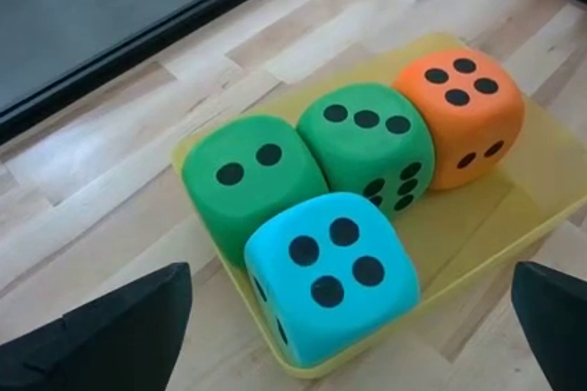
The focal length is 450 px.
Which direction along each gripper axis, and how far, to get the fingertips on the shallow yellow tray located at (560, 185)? 19.2 cm to the right, 6.0 cm down, 25.5 cm forward
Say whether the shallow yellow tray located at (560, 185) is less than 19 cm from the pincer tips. No
